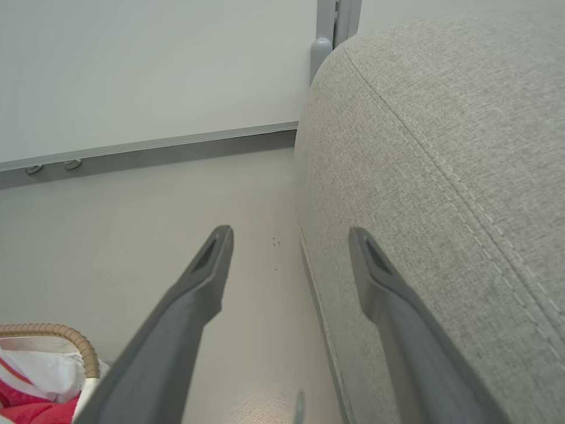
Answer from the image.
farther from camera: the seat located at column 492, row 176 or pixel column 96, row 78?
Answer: Pixel column 96, row 78
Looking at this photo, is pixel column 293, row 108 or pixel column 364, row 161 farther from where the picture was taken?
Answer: Pixel column 293, row 108
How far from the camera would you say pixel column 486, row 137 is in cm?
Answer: 14.3 cm
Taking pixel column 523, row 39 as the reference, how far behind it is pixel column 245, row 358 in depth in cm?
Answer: 20.8 cm
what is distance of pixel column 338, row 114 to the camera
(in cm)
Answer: 22.9 cm
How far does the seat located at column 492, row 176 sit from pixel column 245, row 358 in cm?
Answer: 36.8 cm
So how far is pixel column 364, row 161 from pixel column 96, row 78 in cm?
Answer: 51.4 cm
